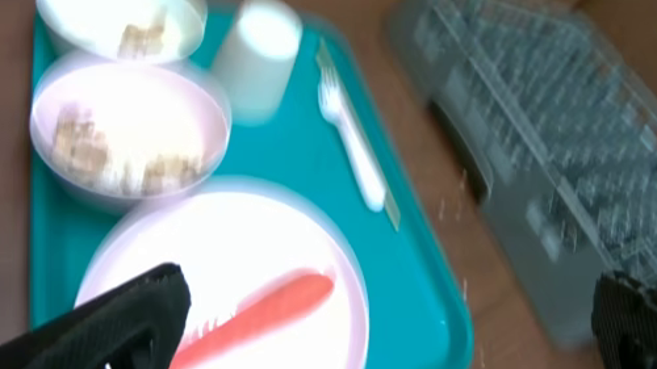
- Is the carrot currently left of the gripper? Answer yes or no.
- Yes
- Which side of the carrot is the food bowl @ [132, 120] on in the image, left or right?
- Left
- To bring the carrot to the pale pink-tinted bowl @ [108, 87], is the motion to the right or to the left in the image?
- Left
